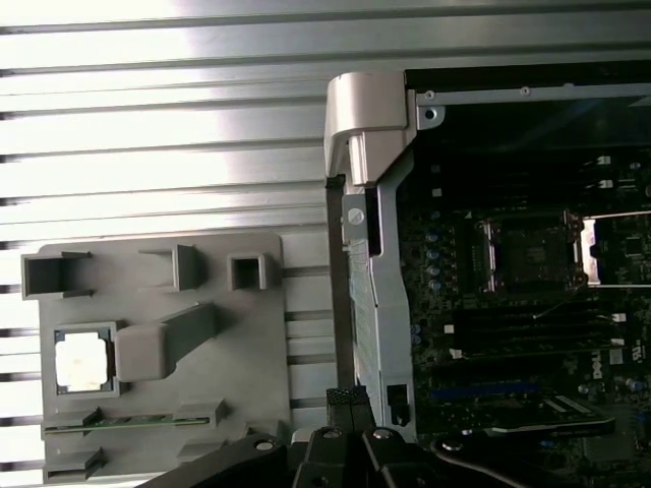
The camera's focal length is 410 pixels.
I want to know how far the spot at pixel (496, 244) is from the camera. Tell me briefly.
I'd estimate 35.1 cm.

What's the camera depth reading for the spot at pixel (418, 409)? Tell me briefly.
Roughly 33.1 cm from the viewpoint.

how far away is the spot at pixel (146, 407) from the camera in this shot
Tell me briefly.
35.7 cm.

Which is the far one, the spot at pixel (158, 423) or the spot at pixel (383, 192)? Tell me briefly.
Looks like the spot at pixel (158, 423).

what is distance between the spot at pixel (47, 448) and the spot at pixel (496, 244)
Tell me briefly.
Looks like 43.7 cm.

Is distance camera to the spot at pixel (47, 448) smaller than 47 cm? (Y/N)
Y.

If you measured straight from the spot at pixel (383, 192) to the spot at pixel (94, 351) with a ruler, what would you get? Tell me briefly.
Roughly 28.8 cm in a straight line.

